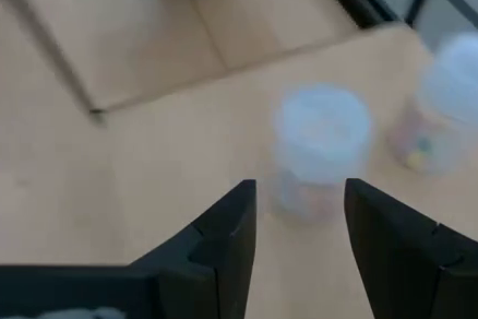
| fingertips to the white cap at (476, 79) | 8 centimetres |
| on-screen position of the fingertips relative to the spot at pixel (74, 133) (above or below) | below |
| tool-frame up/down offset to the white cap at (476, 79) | up 3 centimetres |
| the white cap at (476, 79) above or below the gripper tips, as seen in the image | above |
